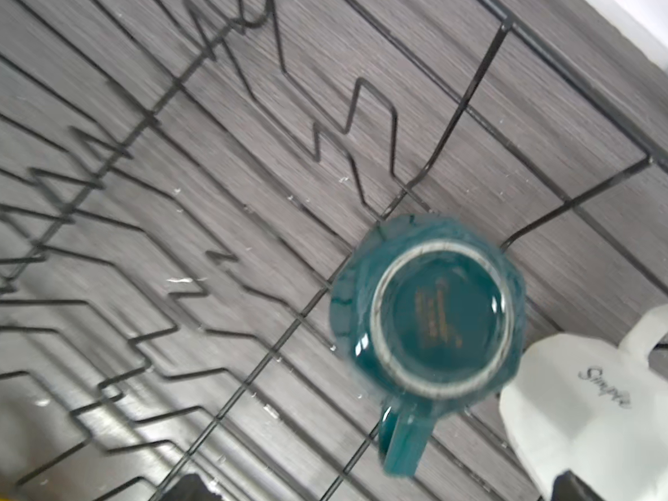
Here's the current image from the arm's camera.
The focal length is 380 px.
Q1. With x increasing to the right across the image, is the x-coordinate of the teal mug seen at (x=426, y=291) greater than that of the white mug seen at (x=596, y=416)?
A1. No.

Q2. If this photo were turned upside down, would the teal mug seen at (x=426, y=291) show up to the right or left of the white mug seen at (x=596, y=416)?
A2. Right.

